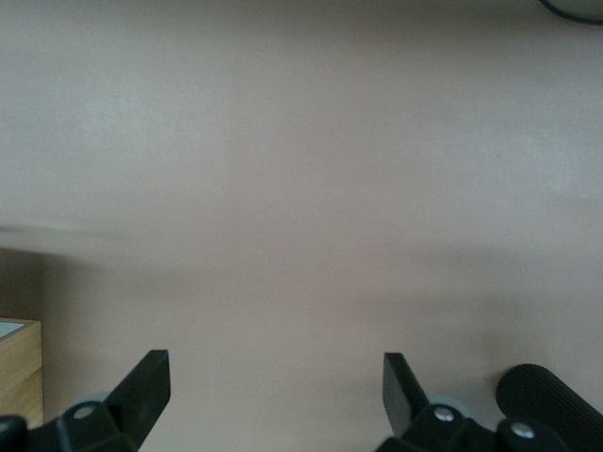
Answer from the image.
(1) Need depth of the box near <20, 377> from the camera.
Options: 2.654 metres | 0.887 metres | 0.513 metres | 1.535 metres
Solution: 0.513 metres
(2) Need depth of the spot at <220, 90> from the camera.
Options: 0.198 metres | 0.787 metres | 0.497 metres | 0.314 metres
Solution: 0.497 metres
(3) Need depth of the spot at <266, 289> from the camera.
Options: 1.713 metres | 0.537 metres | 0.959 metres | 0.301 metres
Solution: 0.537 metres
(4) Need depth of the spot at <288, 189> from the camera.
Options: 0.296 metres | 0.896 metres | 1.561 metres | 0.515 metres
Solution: 0.515 metres
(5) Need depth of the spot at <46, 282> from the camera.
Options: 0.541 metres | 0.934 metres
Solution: 0.541 metres
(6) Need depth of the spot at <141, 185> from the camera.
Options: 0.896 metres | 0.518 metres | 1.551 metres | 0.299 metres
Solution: 0.518 metres
